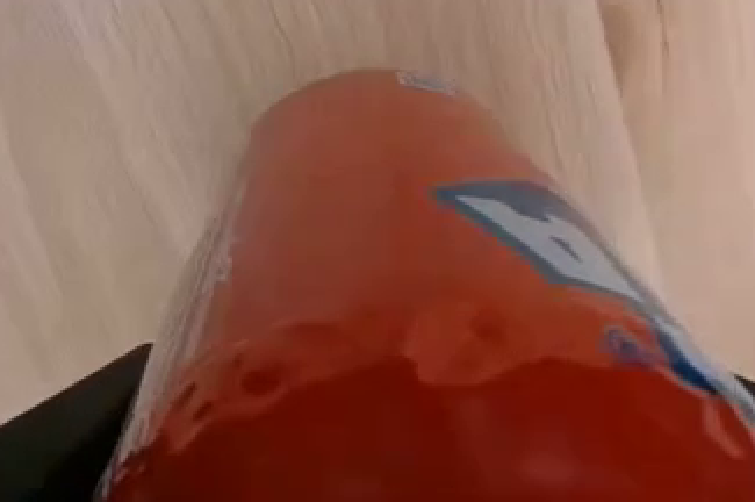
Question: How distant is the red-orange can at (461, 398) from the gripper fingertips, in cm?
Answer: That's about 5.3 centimeters.

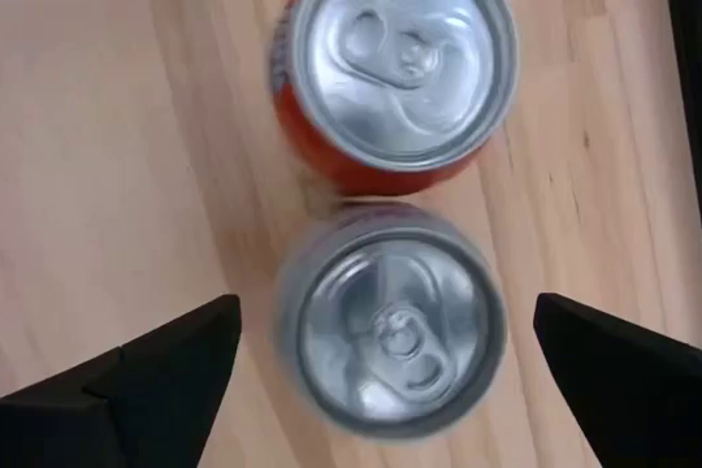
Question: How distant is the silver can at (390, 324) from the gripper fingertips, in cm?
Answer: That's about 0.8 centimeters.

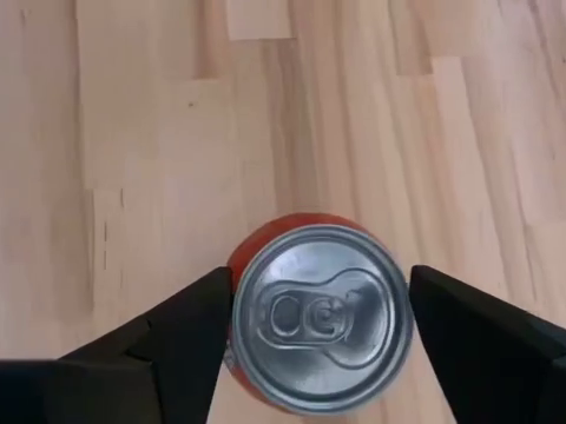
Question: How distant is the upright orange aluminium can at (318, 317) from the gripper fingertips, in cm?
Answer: That's about 1.1 centimeters.

